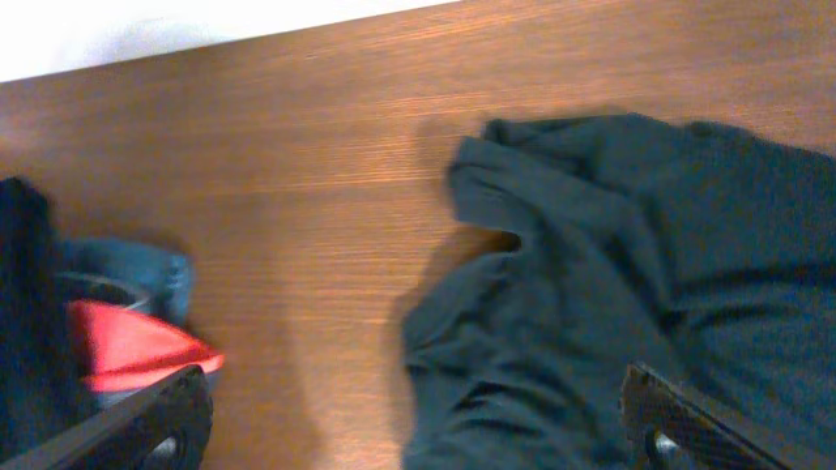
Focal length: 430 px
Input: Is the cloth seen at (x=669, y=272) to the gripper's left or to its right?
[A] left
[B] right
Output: B
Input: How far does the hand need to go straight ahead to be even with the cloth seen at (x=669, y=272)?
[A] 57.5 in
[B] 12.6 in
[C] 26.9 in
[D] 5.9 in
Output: D
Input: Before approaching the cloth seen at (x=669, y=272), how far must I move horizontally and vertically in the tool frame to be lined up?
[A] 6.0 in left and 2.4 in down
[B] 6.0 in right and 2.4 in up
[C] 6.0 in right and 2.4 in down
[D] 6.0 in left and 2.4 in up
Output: C
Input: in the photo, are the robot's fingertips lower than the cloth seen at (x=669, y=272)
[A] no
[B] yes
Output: B
